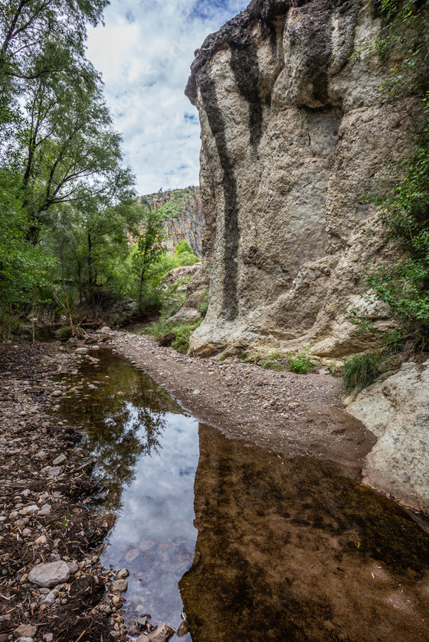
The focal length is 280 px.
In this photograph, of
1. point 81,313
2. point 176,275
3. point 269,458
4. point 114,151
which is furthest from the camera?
point 176,275

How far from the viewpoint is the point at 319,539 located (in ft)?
9.47

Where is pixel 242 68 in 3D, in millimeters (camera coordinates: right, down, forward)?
(1067, -9402, 11240)

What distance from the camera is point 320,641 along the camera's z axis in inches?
76.7

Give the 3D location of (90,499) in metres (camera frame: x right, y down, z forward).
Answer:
(-1.63, 2.36, 3.58)

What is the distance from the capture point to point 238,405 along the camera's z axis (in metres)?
6.55

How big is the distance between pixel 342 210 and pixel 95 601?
9.79 m

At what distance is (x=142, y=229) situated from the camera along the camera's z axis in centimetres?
2606

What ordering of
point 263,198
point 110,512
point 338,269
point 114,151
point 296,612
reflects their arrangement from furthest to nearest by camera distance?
point 114,151, point 263,198, point 338,269, point 110,512, point 296,612

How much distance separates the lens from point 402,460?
3642mm

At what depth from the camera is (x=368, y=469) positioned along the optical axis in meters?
3.96

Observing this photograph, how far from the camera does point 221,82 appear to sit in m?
11.8

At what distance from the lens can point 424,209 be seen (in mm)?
5493

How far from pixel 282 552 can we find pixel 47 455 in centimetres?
362

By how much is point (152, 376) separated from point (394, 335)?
738 cm

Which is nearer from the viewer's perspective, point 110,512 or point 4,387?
point 110,512

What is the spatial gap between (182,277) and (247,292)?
17.5 m

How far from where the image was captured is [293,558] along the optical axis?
8.69 ft

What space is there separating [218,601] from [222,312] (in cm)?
976

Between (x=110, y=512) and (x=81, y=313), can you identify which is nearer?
(x=110, y=512)

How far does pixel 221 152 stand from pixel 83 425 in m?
11.5

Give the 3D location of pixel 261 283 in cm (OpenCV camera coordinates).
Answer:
(176, -133, 1052)
